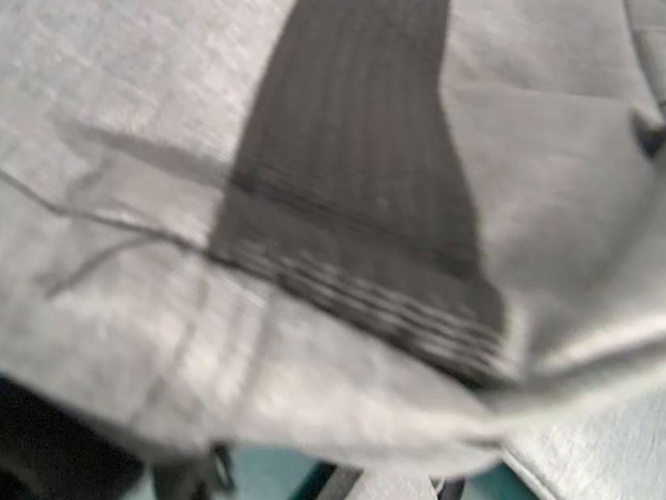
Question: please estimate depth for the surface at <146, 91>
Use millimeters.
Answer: 79 mm

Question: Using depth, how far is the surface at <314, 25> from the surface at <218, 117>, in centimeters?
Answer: 2.8 cm

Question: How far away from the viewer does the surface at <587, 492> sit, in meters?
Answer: 0.298 m

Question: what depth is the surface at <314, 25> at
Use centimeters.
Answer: 9.9 cm

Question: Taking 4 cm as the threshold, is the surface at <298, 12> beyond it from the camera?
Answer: Yes

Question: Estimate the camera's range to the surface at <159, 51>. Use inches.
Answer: 3.3 in

